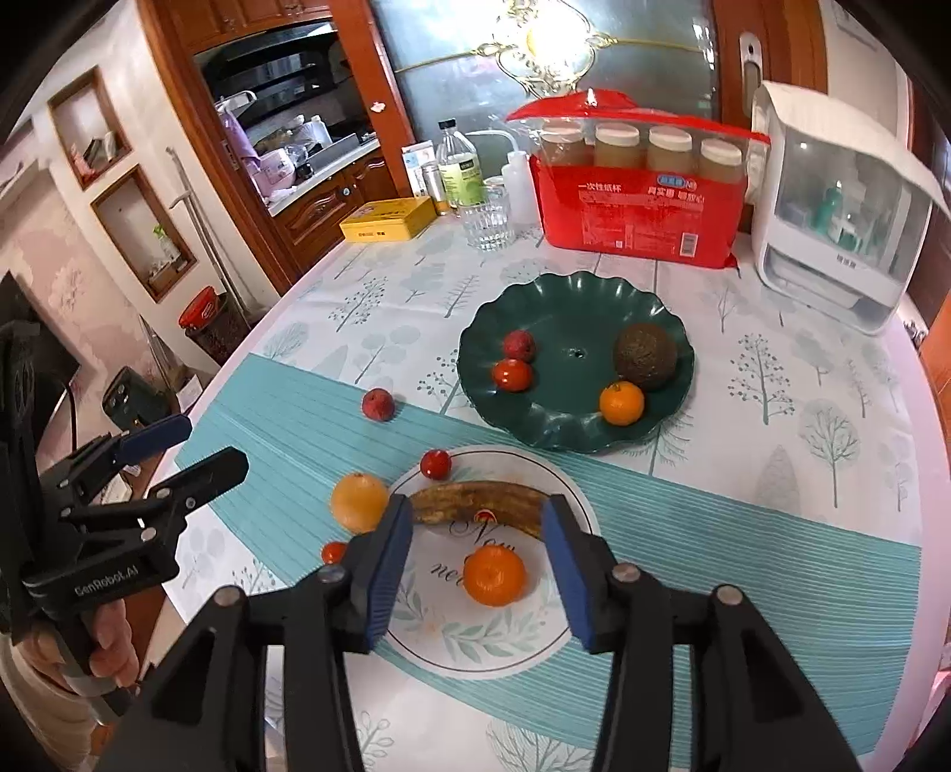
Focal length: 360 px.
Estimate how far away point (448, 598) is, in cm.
26.0
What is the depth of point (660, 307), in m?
0.355
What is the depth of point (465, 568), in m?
0.246
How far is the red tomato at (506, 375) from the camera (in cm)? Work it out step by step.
Real size ≈ 3.9 cm
Opposite edges: (491, 375), (532, 375)
Size in the image = 532 − 491 = 41 px
Distance = focal length × real size ÷ size in the image = 360 × 3.9 ÷ 41 = 34.2 cm
